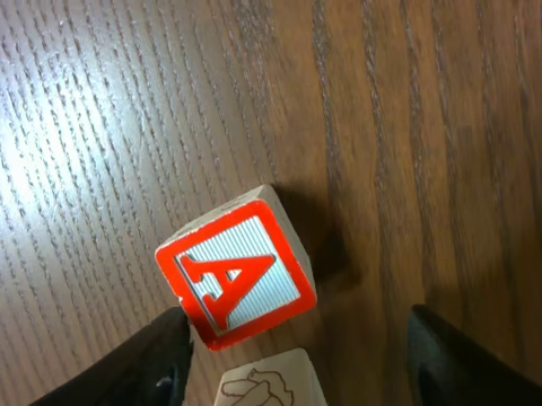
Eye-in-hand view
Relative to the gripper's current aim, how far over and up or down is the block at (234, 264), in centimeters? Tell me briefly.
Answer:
1 centimeter to the left and 2 centimeters up, then it's aligned.
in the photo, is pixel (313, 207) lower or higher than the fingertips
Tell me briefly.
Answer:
Pixel (313, 207) is higher in the photo.
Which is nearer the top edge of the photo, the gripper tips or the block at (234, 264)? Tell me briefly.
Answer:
The block at (234, 264) is nearer the top of the photo than the gripper tips.
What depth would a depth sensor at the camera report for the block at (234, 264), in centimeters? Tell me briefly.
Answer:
The block at (234, 264) sits about 9 centimeters away.
